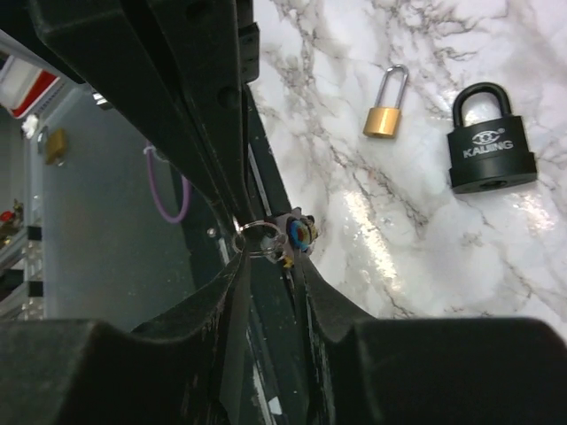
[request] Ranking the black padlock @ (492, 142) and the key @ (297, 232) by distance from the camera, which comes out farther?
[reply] The farther one is the black padlock.
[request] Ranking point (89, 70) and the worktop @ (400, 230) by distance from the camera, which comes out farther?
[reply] The farther one is the worktop @ (400, 230).
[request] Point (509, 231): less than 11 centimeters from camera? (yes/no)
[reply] No.
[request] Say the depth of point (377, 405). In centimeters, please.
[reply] 3.1 centimeters, roughly.
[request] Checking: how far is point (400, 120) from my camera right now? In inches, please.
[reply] Looks like 12.8 inches.
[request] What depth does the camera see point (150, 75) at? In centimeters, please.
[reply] 10.1 centimeters.
